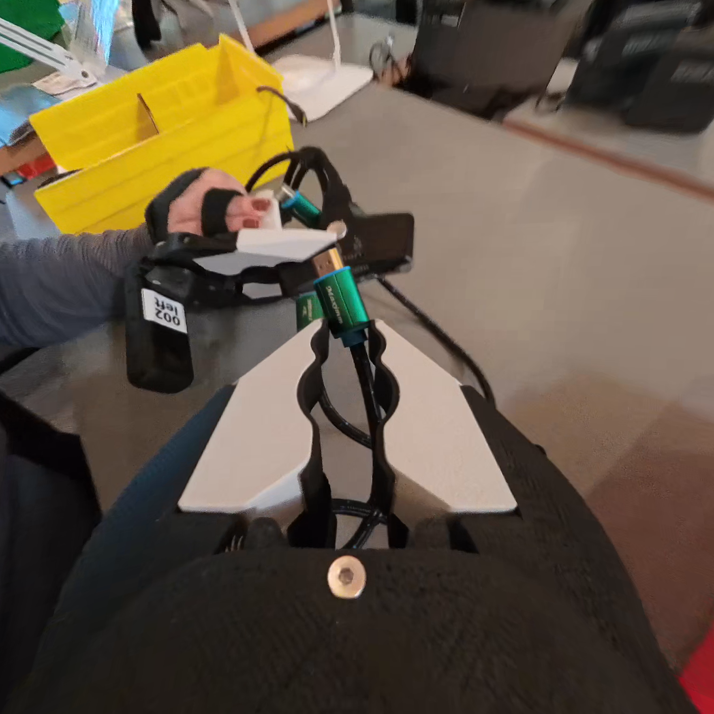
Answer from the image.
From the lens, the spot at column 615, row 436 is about 9.0 inches away.
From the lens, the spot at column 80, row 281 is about 12.2 inches away.
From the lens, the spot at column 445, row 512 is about 2.5 inches away.
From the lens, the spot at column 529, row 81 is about 17.7 inches away.
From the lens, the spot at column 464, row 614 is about 1.9 inches away.
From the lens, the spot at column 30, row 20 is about 28.7 inches away.
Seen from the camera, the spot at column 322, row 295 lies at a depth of 5.8 inches.
